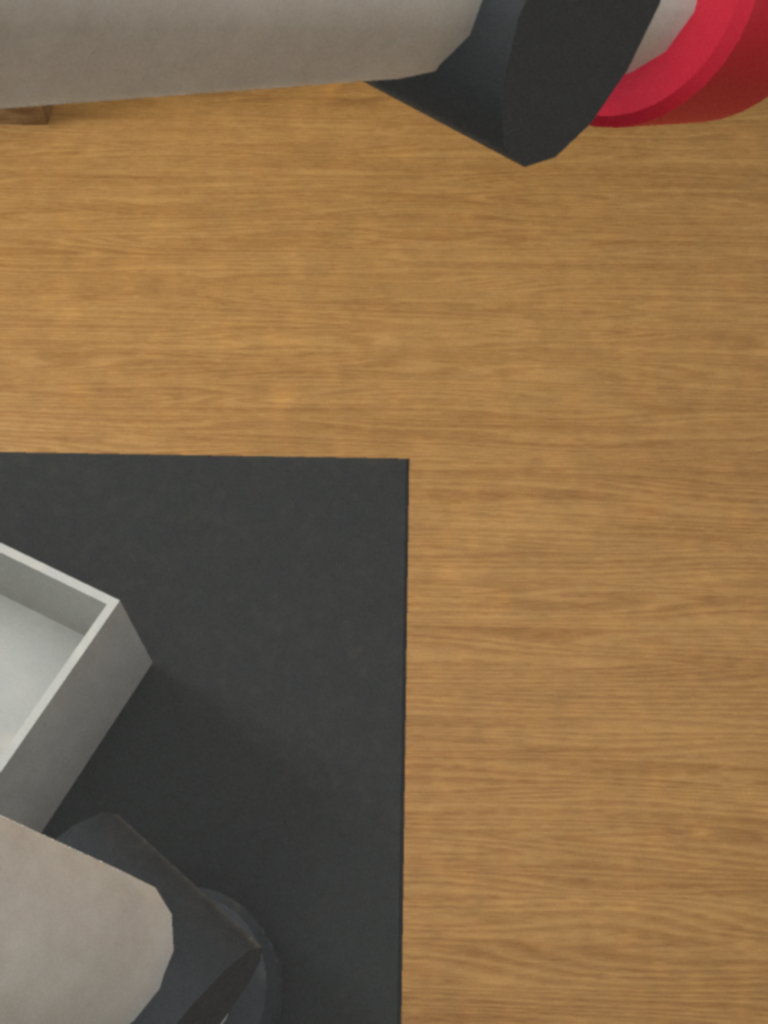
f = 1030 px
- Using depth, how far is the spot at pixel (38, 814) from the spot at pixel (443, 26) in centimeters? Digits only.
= 42
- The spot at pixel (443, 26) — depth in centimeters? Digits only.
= 18
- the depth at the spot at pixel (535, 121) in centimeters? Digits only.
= 21
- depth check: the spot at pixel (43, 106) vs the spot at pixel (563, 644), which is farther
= spot at pixel (43, 106)
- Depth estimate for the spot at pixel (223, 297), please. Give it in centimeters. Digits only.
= 190
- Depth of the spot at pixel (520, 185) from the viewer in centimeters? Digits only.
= 205
